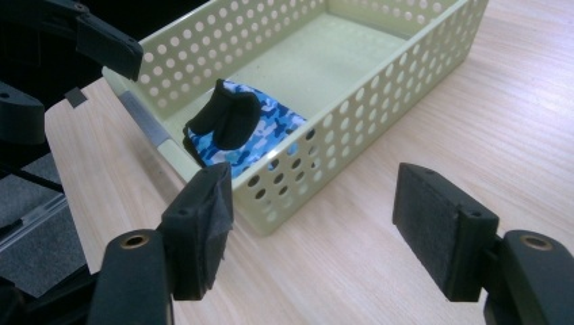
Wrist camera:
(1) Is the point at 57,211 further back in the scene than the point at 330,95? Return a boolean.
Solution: true
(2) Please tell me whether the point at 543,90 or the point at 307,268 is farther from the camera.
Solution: point at 543,90
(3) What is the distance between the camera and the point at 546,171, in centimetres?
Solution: 20.6
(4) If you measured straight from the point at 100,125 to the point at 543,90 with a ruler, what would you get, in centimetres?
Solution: 45.4
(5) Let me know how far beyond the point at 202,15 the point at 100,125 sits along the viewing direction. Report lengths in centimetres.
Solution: 5.4
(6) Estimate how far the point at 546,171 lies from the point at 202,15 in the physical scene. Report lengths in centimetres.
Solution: 32.5
